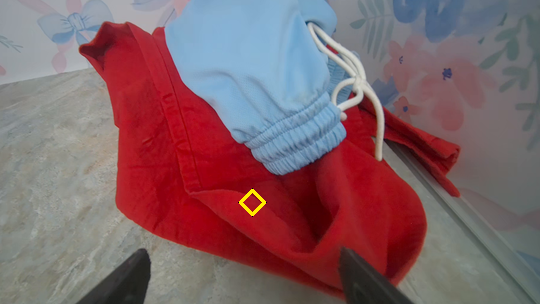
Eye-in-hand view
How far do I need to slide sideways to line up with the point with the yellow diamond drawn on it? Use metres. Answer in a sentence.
That's 0.005 m to the right.
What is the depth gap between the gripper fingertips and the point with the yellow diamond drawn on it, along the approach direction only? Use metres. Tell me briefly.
Something like 0.041 m.
